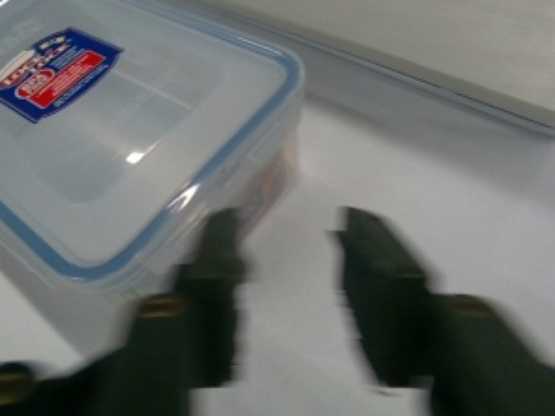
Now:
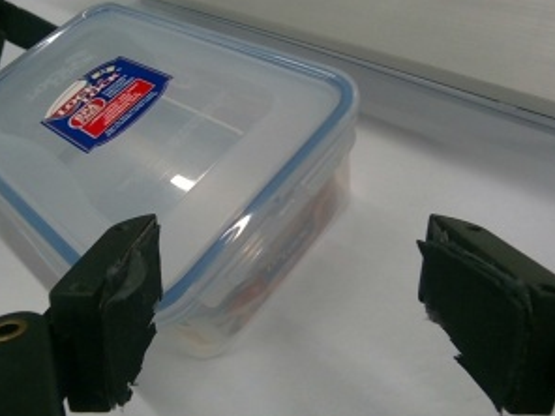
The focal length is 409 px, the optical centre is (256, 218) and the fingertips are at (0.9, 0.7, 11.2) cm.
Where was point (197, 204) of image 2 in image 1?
[145, 175]
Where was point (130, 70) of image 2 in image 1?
[80, 41]
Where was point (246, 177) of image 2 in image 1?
[194, 149]
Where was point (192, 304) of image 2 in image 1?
[138, 271]
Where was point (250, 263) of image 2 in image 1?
[196, 231]
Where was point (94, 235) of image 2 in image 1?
[41, 204]
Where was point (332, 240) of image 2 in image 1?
[281, 214]
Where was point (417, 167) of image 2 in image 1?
[362, 147]
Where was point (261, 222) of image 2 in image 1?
[207, 192]
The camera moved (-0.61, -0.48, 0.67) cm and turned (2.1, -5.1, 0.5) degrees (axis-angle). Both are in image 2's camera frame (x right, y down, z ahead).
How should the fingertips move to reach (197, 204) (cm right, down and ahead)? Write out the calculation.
Match in image 1: (145, 175)
Lens distortion: small
Corrected for the turn = (145, 175) rotated by (-2.1, 5.1, -0.5) degrees = (183, 192)
Shift in x = 183 - 197 = -14 px
Pixels from centre = 183 - 256 = -73 px
Depth = (focal length * move right - pixels from centre * move ahead) / shift = (409 * (-0.61) - (-73) * 0.67) / (-14) = (-249.49 - (-48.91)) / (-14) = -200.58 / (-14) = 14.3 cm
Right of the camera = (x - centre x) * depth / focal length = (197 - 256) * 14.3 / 409 = -2.1 cm
Down from the camera = (y - centre y) * depth / focal length = (204 - 218) * 14.3 / 409 = -0.5 cm
Offset = (right, down, depth) - fingertips = (-2.1, -0.5, 14.3) - (0.9, 0.7, 11.2) = (-3.0, -1.2, 3.1) cm
Between the fingers? no
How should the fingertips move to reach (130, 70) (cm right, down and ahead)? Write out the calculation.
Match in image 1: (80, 41)
Lens distortion: small
Corrected for the turn = (80, 41) rotated by (-2.1, 5.1, -0.5) degrees = (122, 65)
Shift in x = 122 - 130 = -8 px, too small to triangulate
Depth ~ 19.3 cm
Right of the camera = (x - centre x) * depth / focal length = (130 - 256) * 19.3 / 409 = -5.9 cm
Down from the camera = (y - centre y) * depth / focal length = (70 - 218) * 19.3 / 409 = -7.0 cm
Offset = (right, down, depth) - fingertips = (-5.9, -7.0, 19.3) - (0.9, 0.7, 11.2) = (-6.8, -7.7, 8.1) cm
Between the fingers? no
